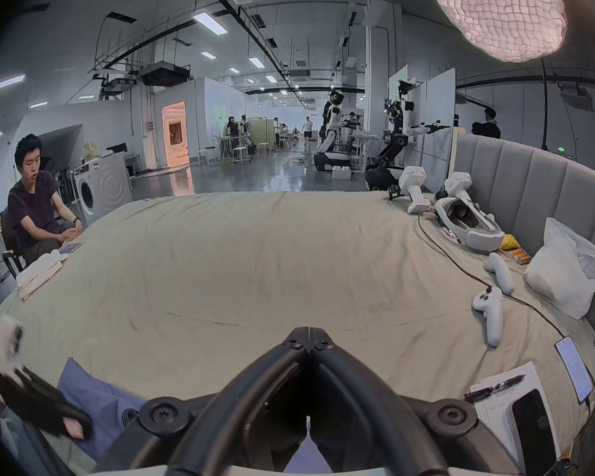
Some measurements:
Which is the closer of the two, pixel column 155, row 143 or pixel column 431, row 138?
pixel column 431, row 138
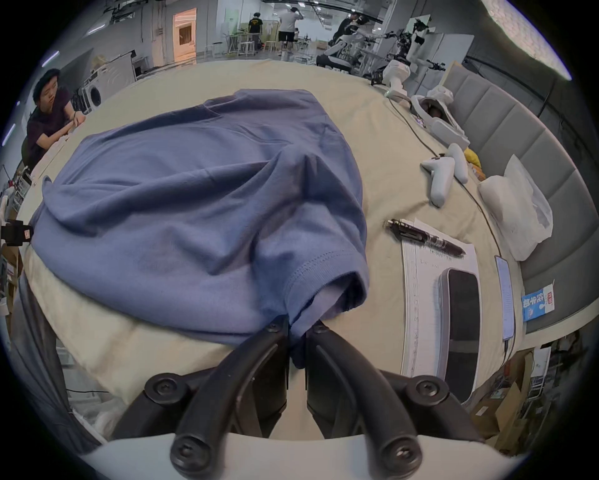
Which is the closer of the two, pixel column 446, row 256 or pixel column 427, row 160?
pixel column 446, row 256
